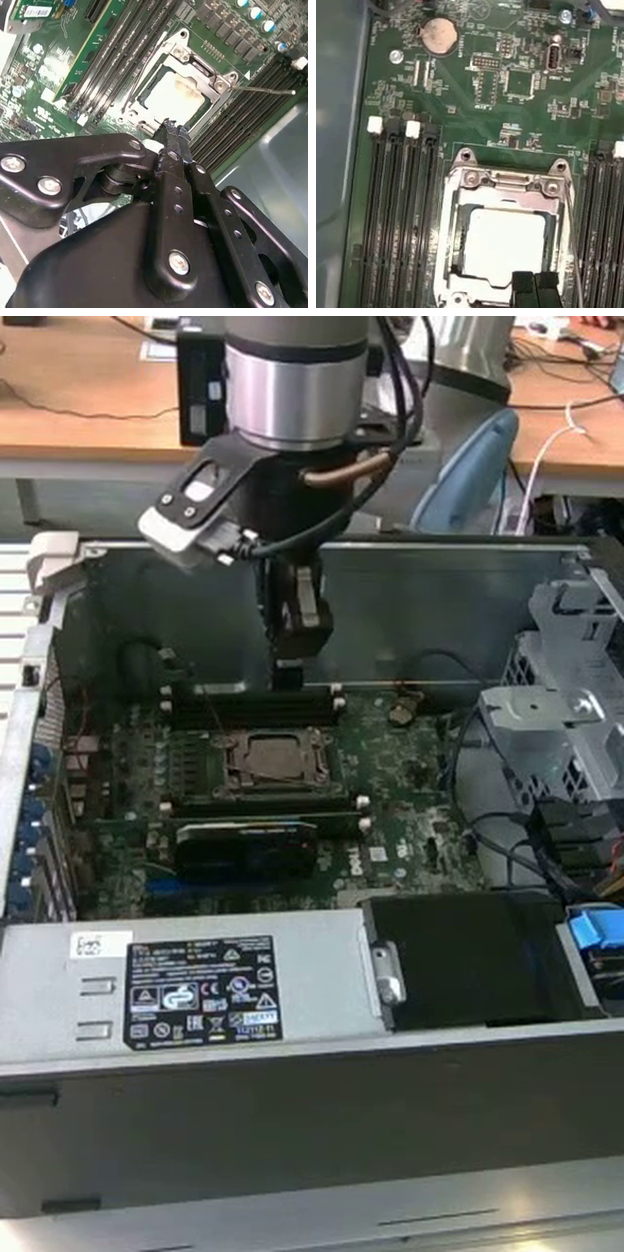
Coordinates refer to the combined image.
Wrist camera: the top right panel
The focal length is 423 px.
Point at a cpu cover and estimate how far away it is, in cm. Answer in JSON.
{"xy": [452, 235], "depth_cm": 23.9}
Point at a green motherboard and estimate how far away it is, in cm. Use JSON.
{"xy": [513, 81], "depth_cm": 24.6}
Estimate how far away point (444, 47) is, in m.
0.237
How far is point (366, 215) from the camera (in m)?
0.238
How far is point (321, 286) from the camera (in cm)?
22.4
